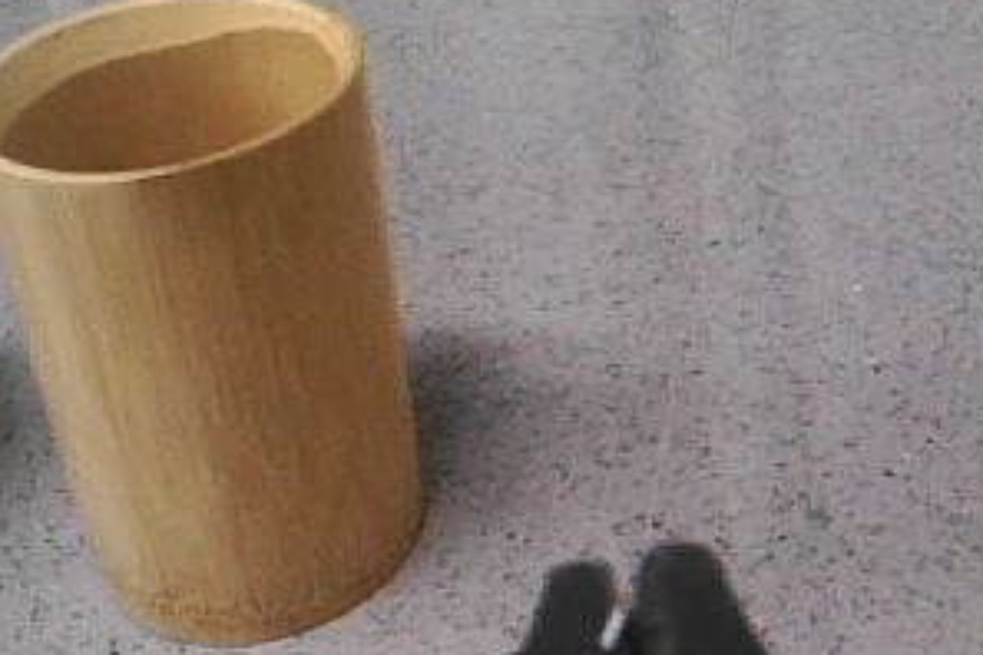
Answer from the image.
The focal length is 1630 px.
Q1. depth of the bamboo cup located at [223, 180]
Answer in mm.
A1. The bamboo cup located at [223, 180] sits about 309 millimeters away.

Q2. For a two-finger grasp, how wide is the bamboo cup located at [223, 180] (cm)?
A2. Maybe 7.6 centimeters.

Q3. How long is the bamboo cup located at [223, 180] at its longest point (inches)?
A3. I'd guess 5.8 inches.

